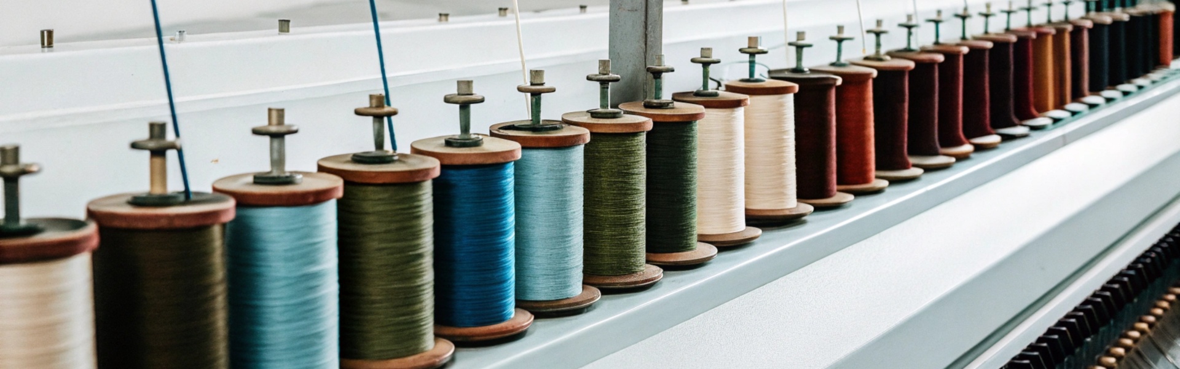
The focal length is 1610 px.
**Question:** Let me check the distance from the wooden spool flange at (488, 330) to the wooden spool rim at (162, 215).
Options: 0.134 m | 0.244 m
**Answer:** 0.244 m

**Question:** What is the longest dimension of the wooden spool rim at (162, 215)?
Options: 0.072 m | 0.114 m
**Answer:** 0.072 m

**Question:** how far away is the wooden thread spool at (469, 158) from the camera in this shot
Options: 1.835 m | 0.463 m | 0.233 m | 0.922 m
**Answer:** 0.922 m

**Question:** How long is the wooden spool flange at (488, 330), as best you can tell?
Options: 0.057 m | 0.019 m | 0.039 m | 0.027 m
**Answer:** 0.057 m

**Question:** Looking at this photo, what's the depth of the wooden spool flange at (488, 330)?
Options: 0.955 m | 1.378 m
**Answer:** 0.955 m

